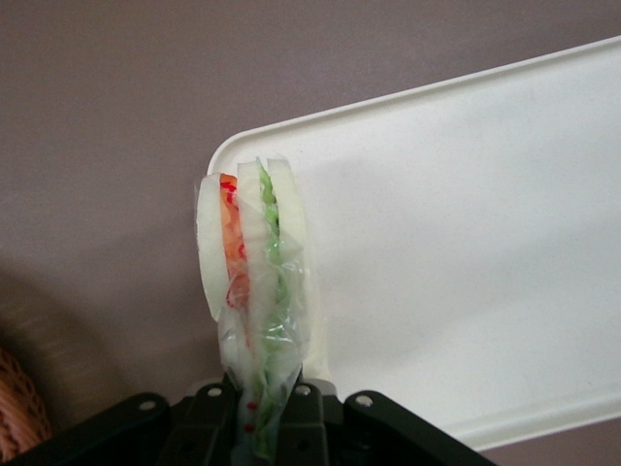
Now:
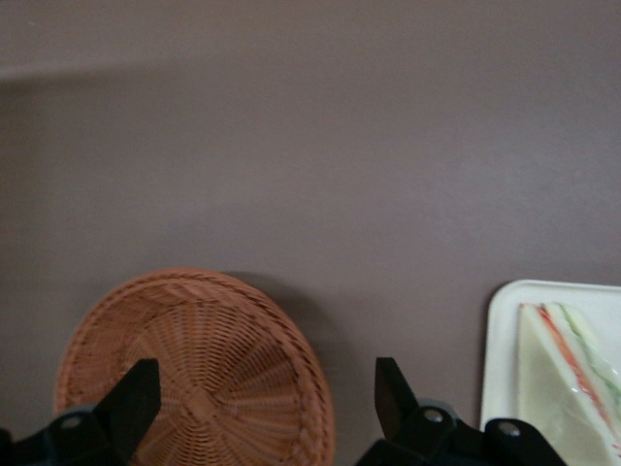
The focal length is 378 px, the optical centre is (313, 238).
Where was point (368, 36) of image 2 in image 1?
out of view
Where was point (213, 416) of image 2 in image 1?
out of view
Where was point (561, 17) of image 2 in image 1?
out of view
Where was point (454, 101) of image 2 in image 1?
out of view
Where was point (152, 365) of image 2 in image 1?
on the gripper
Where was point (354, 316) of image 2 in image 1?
[50, 267]
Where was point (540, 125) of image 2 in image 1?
out of view
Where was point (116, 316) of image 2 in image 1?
out of view
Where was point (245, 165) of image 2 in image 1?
out of view
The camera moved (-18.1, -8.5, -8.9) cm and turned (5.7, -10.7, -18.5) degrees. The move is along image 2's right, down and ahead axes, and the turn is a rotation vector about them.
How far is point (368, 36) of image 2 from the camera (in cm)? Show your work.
In image 1: out of view, so can't triangulate
Depth: about 38.6 cm
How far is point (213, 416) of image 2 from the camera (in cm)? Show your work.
In image 1: out of view, so can't triangulate
Depth: about 40.1 cm
